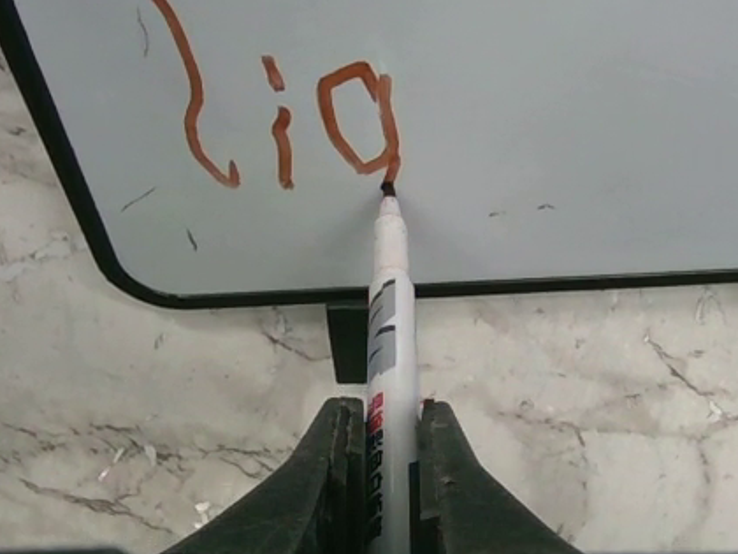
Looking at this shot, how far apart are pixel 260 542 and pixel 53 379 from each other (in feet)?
0.60

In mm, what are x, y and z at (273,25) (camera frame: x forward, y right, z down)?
(163, -20, -52)

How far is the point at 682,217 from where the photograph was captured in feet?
0.67

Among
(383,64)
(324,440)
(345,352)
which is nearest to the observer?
(324,440)

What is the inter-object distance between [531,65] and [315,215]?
0.217 ft

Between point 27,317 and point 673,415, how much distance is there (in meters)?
0.21

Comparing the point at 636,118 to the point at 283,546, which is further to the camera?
the point at 636,118

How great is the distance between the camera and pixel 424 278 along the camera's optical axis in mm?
218

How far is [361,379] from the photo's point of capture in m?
0.23

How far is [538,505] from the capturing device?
238 mm

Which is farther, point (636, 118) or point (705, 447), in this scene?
point (705, 447)

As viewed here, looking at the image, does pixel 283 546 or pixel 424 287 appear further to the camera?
pixel 424 287

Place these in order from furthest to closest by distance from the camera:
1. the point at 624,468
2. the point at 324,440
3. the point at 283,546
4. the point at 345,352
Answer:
the point at 624,468 → the point at 345,352 → the point at 324,440 → the point at 283,546

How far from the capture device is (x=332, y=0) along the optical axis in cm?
16.0

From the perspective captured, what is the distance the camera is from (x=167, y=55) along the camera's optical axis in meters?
0.17

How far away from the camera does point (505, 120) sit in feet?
0.59

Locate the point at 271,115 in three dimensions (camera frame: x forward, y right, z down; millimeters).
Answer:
(179, -22, -37)

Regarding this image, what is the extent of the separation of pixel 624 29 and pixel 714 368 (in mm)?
129

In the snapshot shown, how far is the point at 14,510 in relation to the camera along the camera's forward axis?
237mm

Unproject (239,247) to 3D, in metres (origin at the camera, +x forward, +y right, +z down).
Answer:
(0.208, -0.034, -0.008)

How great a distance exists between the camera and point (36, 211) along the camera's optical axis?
0.813 ft

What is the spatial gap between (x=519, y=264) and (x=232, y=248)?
7.9 centimetres

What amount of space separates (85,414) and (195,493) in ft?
0.14
